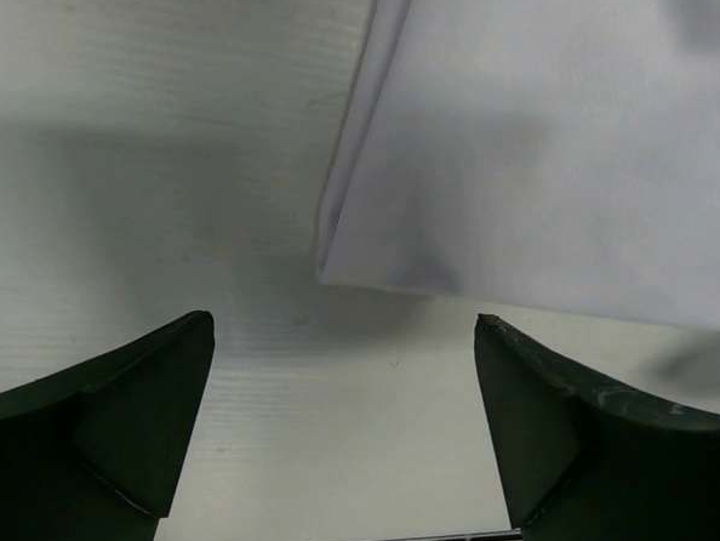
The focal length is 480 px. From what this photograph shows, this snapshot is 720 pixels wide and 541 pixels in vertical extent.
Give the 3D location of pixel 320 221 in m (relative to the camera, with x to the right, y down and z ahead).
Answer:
(-0.012, -0.015, 0.148)

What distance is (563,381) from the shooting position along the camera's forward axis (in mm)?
90

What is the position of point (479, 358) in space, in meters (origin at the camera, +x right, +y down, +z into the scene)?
(0.036, 0.026, 0.143)

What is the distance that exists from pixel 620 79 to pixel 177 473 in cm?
16.0

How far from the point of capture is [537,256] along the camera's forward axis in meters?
0.171

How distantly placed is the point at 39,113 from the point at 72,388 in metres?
0.072

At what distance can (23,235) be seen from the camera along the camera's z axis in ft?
0.450

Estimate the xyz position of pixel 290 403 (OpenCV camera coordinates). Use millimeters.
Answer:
(-31, 59, 211)

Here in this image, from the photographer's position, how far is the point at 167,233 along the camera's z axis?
144mm

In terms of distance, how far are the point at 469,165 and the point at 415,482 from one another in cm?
21.0

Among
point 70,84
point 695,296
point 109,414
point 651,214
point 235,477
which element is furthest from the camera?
point 235,477

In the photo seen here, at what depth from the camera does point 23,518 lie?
70 millimetres

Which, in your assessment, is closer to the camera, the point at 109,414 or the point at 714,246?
the point at 109,414

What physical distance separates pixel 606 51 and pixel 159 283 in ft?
0.487

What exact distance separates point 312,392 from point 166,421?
0.098 m

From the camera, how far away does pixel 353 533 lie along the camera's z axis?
321 millimetres

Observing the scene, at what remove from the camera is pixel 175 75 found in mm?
114

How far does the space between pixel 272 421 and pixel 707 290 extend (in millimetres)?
197

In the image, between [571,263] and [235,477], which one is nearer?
[571,263]

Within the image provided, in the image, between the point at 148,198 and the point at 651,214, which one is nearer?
the point at 148,198

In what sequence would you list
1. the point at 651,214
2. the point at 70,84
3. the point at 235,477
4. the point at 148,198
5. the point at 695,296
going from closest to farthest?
the point at 70,84, the point at 148,198, the point at 651,214, the point at 695,296, the point at 235,477

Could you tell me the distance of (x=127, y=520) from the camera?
96 millimetres

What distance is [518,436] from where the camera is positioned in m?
0.107
